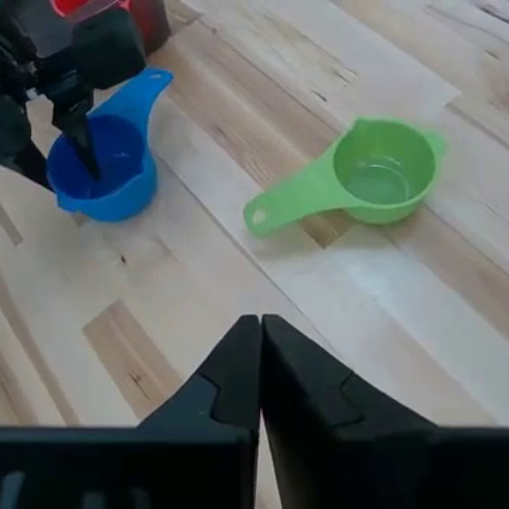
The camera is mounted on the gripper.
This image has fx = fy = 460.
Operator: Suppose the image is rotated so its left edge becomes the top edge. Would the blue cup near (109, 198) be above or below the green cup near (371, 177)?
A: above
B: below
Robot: A: above
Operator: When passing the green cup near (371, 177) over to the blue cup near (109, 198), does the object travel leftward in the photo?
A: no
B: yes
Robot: B: yes
